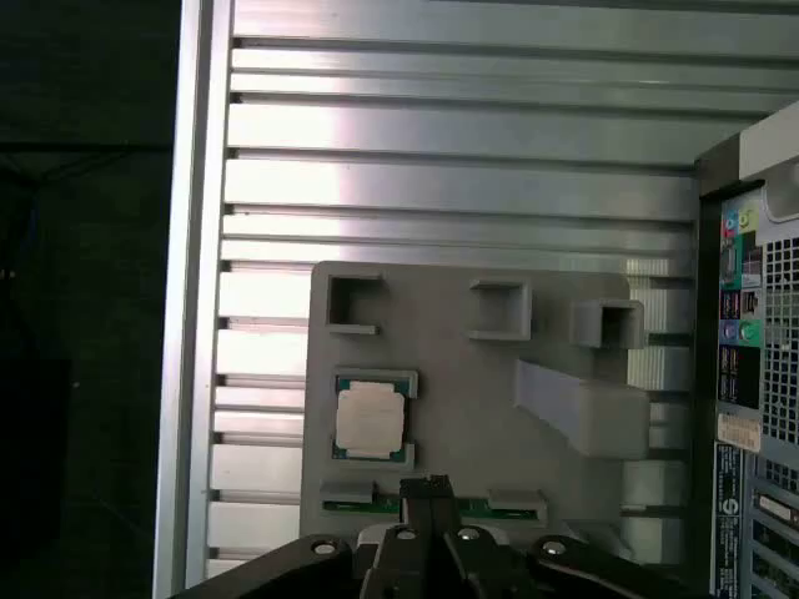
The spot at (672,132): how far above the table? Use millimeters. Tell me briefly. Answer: It's 0 mm up.
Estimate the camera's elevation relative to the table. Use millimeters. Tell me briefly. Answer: The camera is at 344 mm.
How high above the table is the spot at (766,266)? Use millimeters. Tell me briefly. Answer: It's 59 mm up.
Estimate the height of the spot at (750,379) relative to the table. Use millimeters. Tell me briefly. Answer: Its height is 48 mm.
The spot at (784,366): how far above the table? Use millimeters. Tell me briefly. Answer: It's 72 mm up.
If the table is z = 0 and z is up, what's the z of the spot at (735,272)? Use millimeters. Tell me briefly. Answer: Its height is 33 mm.
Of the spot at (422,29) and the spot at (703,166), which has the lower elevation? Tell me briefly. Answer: It's the spot at (422,29).
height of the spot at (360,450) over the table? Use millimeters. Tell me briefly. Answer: Its height is 18 mm.
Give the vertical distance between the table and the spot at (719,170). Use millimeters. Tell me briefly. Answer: Its height is 37 mm.
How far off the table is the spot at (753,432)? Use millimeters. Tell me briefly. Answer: It's 52 mm up.
